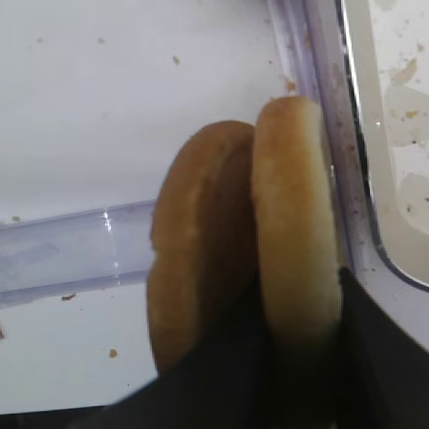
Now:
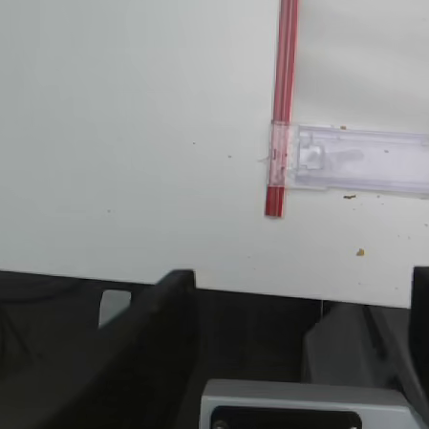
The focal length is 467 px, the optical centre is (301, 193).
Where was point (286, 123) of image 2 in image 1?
out of view
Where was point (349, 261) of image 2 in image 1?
[103, 365]
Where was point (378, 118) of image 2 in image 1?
[51, 198]
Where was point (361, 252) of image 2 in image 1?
[114, 353]
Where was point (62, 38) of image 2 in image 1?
out of view
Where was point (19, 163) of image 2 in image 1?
out of view
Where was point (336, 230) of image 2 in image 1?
[72, 336]
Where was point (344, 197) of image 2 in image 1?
[62, 299]
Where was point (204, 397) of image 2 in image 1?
out of view
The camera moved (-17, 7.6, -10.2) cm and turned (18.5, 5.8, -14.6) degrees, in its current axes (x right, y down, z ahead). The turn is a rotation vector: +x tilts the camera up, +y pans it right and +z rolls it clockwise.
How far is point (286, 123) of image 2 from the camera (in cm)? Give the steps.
Same point in image 1: out of view, so can't triangulate
Estimated depth ~ 27.6 cm
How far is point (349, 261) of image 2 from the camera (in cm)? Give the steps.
Same point in image 1: (103, 365)
Lens distortion: small
Without the rotation = (103, 365) rotated by (-18.5, -5.8, 14.6) degrees = (-68, 501)
Disparity in x = -68 - 349 = -417 px
Pixels from centre = -68 - 301 = -369 px
Depth = (focal length * move right - pixels from centre * move ahead) / disparity = (467 * (-17) - (-369) * (-10.2)) / (-417) = (-7939 - 3763.8) / (-417) = -11702.8 / (-417) = 28.1 cm
